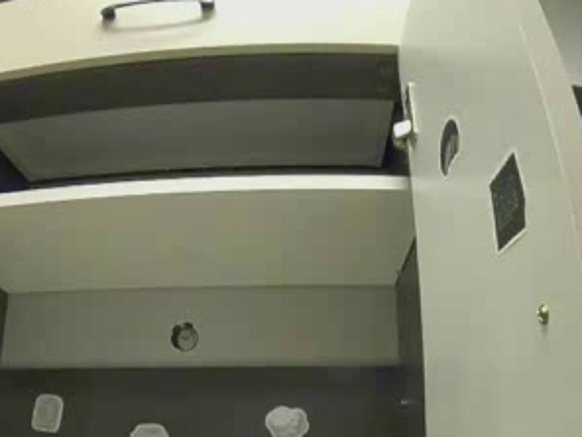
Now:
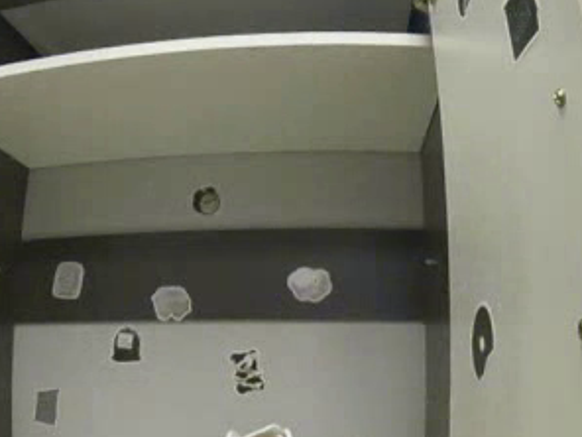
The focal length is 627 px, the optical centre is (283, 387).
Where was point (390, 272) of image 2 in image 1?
[366, 410]
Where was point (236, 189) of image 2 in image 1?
[215, 325]
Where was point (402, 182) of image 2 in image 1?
[378, 317]
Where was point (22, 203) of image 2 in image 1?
[1, 330]
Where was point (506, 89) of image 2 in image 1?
[488, 273]
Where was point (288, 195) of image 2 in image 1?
[265, 329]
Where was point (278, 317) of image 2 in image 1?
out of view
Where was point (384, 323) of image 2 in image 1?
out of view
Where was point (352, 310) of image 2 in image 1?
out of view
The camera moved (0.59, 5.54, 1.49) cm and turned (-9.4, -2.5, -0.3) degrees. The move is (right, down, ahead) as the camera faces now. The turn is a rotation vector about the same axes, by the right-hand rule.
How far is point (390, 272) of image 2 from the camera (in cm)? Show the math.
In image 1: (366, 410)
Lens distortion: too large to triangulate
Depth ≈ 69.6 cm
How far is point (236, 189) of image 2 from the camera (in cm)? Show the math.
In image 1: (215, 325)
Lens distortion: too large to triangulate
Depth ≈ 71.1 cm
